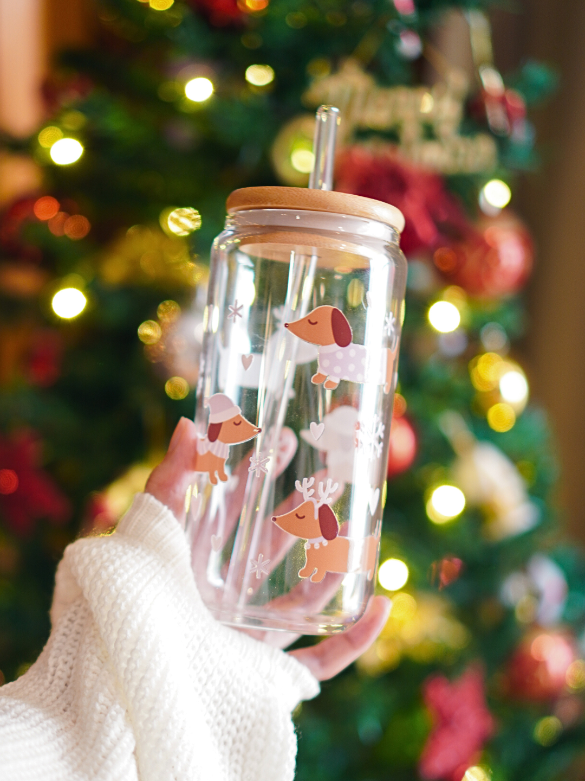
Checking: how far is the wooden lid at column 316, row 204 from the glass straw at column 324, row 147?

about 36 mm

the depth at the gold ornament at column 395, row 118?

about 641 mm

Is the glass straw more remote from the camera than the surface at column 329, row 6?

no

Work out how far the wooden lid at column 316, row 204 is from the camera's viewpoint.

about 361 mm

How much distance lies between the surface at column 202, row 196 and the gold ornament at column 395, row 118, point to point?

about 128 mm

